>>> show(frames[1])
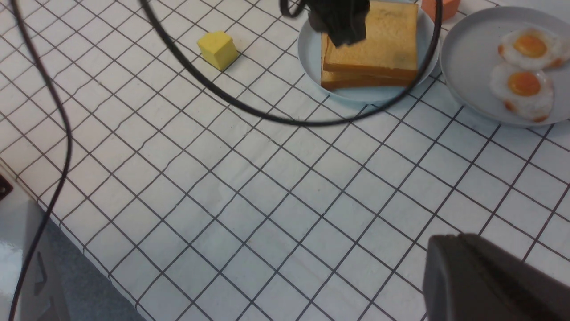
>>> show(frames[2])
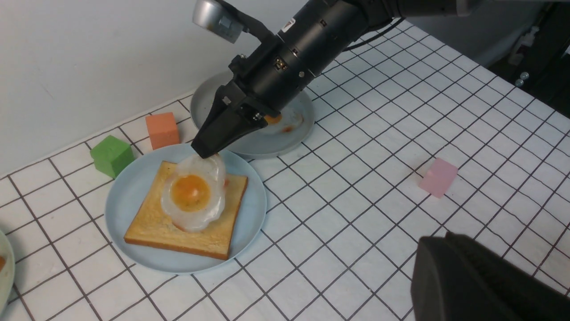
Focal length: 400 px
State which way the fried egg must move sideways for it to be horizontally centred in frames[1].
left

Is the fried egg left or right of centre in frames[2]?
left

